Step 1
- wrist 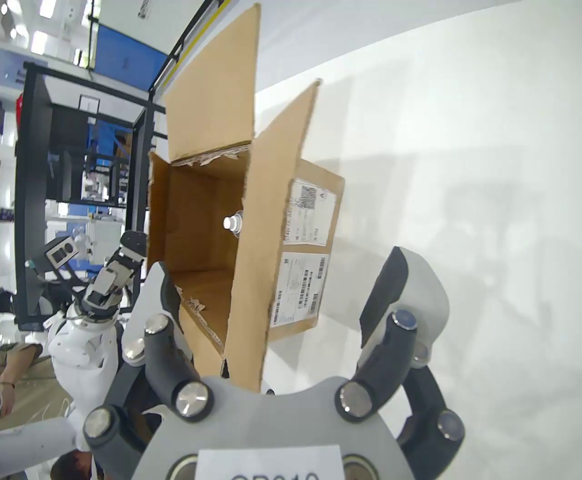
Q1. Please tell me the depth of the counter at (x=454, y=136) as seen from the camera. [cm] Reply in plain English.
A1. Its depth is about 22cm.

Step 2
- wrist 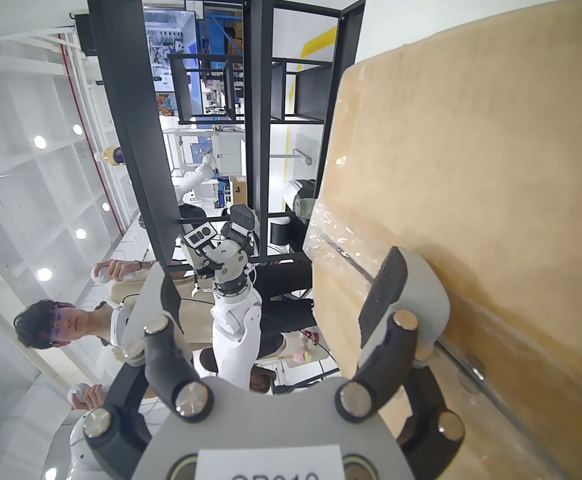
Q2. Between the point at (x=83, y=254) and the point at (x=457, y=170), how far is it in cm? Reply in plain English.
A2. Roughly 527cm in a straight line.

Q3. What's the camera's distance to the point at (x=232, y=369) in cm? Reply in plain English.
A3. 48cm.

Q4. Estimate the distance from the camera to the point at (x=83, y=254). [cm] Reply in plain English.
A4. Estimated at 382cm.

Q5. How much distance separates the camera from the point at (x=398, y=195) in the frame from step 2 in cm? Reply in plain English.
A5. Looks like 11cm.

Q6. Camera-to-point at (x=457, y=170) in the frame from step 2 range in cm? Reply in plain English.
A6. Depth: 8cm.

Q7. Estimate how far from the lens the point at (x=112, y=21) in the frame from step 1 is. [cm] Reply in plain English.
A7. Its depth is about 228cm.

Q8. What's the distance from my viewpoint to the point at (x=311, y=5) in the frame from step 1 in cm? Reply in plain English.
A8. It's about 121cm away.

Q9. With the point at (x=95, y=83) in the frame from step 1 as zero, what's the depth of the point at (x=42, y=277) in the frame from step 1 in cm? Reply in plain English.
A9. Roughly -35cm.

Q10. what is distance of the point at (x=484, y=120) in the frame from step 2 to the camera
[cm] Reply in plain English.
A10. The camera is 7cm from the point at (x=484, y=120) in the frame from step 2.

